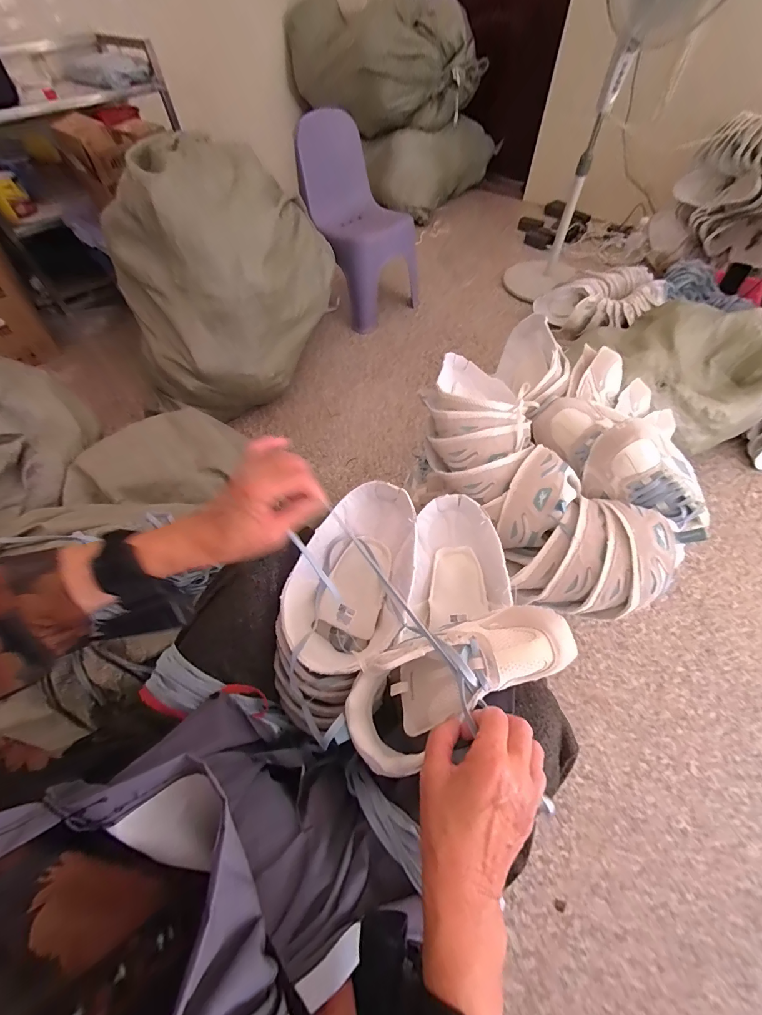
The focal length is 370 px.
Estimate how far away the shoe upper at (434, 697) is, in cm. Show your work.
Opposite edges: (355, 749), (552, 611)
Physical size: about 23.5 cm
Size in the image = sqrt((552 - 355)^2 + (749 - 611)^2) = 241 px
Depth = focal length * physical size / size in the image = 370 * 23.5 / 241 = 36.1 cm
